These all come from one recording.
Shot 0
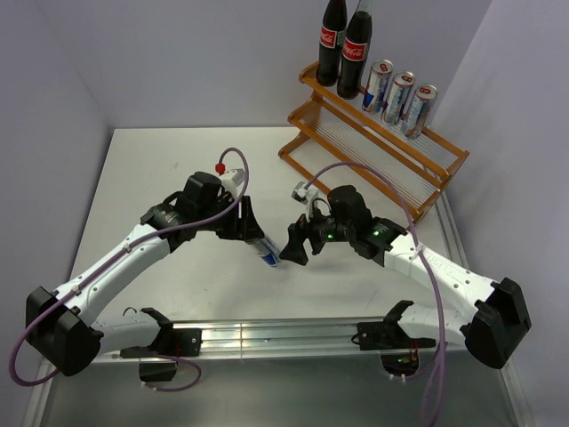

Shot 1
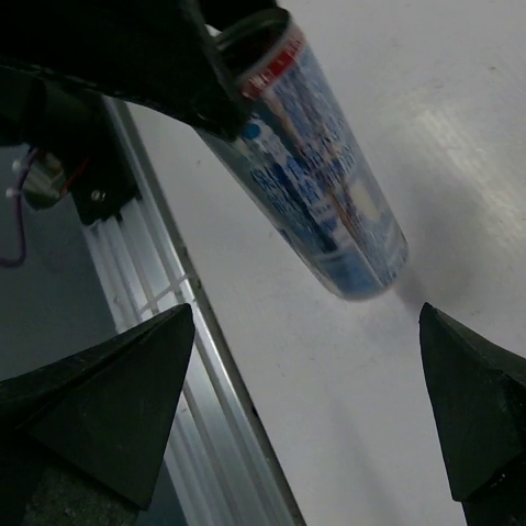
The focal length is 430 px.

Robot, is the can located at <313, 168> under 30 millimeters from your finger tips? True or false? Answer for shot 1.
False
